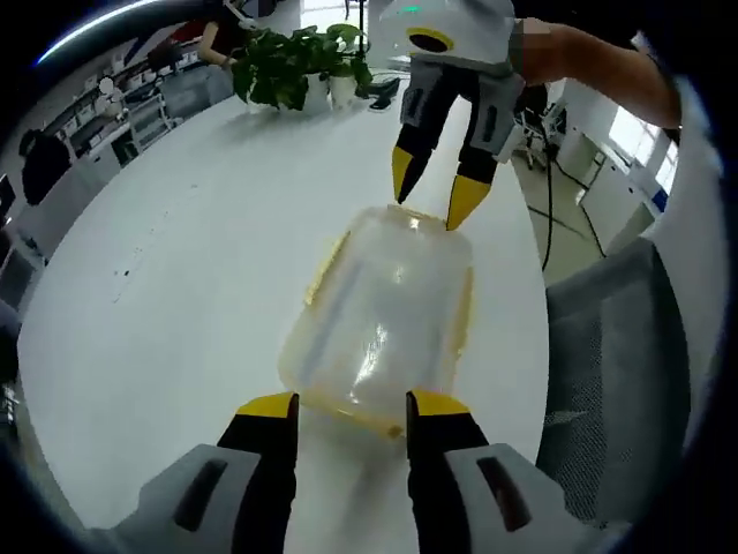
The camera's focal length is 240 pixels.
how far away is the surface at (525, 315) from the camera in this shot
24.4 centimeters.

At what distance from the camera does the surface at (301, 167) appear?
38.0 centimeters.

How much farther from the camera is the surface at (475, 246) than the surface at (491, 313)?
5.3 centimeters.

